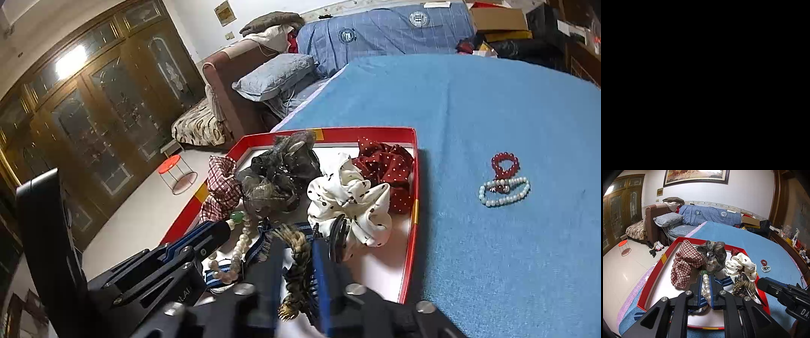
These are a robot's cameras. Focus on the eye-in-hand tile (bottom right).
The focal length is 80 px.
1. Can you tell how far the red-rimmed tray located at <654, 273> is from the camera?
Maybe 14.6 centimeters.
2. depth check: the sofa located at <706, 214> vs the checked scrunchie located at <685, 265>, which is farther
I'd go with the sofa.
3. I'm trying to tell which is farther from the camera, the spot at <727, 234> or the leopard hair clip located at <743, 286>.
I think the spot at <727, 234>.
4. Estimate how far from the lens the spot at <704, 313> is.
12.2 centimeters from the camera.
5. Using depth, how far is the checked scrunchie located at <685, 265> from the leopard hair clip located at <743, 286>?
Approximately 11.9 centimeters.
6. Distance of the spot at <730, 253> from the lens?
It's about 29.5 centimeters away.
7. The spot at <686, 266> and the spot at <689, 206>: how much farther off is the second one?
Depth difference is 145.6 centimeters.
8. Which is farther out, the spot at <691, 252> or the spot at <736, 267>?
It's the spot at <736, 267>.
